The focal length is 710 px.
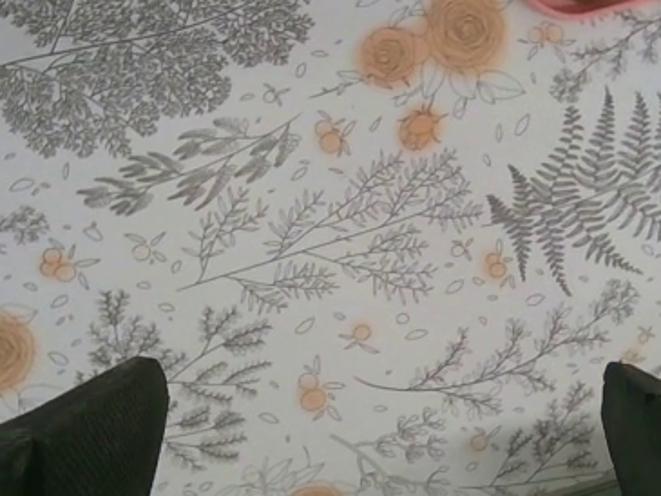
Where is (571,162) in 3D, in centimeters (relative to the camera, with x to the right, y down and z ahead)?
(12.8, -4.6, 37.2)

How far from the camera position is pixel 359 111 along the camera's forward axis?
1.178 feet

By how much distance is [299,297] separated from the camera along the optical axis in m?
0.361

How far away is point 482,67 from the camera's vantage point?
0.364 m

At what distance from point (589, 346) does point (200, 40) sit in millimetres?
257

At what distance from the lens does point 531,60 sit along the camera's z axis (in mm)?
367

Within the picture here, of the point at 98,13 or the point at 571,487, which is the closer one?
the point at 98,13

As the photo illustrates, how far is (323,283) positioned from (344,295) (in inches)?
0.51

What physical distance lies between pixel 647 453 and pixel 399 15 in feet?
0.927

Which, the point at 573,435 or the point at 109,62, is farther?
the point at 573,435

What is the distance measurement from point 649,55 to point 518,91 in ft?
0.250

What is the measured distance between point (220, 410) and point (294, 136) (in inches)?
5.61

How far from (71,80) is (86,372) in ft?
0.458

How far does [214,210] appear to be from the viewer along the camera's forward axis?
35.4 cm

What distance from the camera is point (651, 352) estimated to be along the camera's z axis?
0.383 m

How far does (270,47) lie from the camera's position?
353mm

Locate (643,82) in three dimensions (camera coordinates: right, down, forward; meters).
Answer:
(0.168, -0.089, 0.374)

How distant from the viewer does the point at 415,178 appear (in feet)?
1.194

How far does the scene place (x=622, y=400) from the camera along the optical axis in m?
0.135

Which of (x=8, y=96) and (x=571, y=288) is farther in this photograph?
(x=571, y=288)

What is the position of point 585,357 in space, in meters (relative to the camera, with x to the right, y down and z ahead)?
(0.141, 0.060, 0.379)
